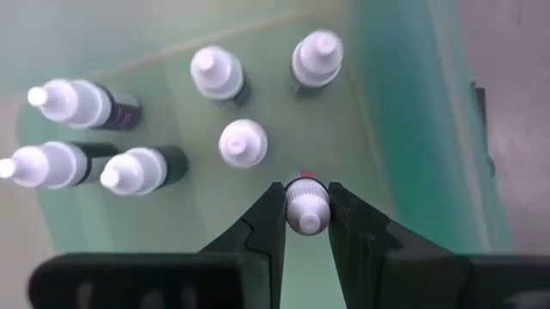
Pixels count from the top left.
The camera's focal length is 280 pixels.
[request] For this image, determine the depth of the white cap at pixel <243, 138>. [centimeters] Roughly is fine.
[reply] Approx. 9 centimeters
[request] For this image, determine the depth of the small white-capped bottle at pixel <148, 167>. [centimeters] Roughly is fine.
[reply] Approx. 10 centimeters
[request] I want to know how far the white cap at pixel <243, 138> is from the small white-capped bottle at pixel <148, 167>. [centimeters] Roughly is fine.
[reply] Approx. 4 centimeters
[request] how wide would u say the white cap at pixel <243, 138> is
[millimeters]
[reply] Approx. 17 millimeters
